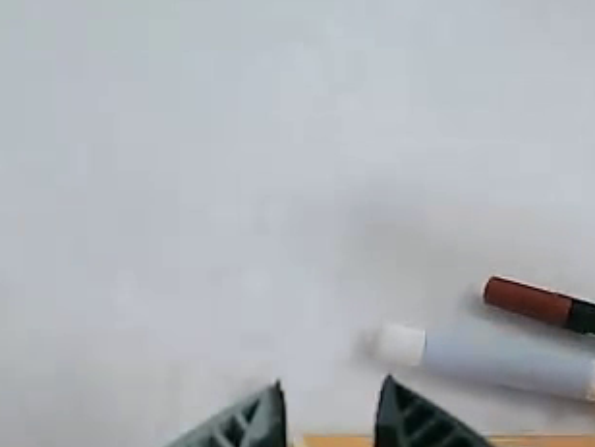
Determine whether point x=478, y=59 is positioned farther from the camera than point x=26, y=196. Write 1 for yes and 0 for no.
1

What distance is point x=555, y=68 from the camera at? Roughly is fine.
345 mm

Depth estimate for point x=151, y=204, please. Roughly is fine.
288 mm

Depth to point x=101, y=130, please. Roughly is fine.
309 mm

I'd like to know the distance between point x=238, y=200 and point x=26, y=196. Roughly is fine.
68 mm

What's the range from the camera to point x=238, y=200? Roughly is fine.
291 mm

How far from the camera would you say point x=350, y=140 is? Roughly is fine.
312 mm

